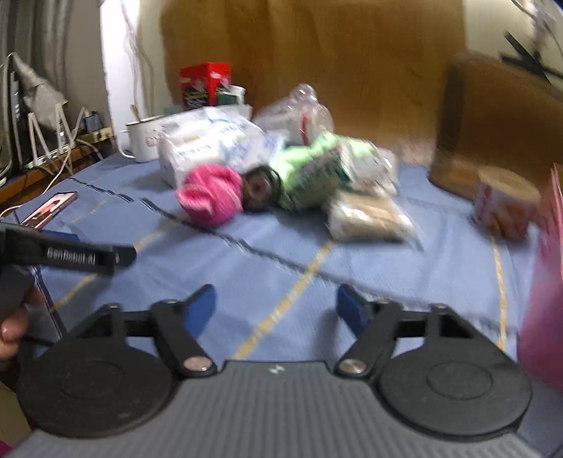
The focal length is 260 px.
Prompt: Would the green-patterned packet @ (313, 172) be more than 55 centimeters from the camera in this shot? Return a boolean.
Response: false

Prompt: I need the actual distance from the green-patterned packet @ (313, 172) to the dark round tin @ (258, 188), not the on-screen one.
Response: They're about 6.0 centimeters apart.

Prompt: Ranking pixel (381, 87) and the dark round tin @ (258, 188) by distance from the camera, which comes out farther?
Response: The farther one is pixel (381, 87).

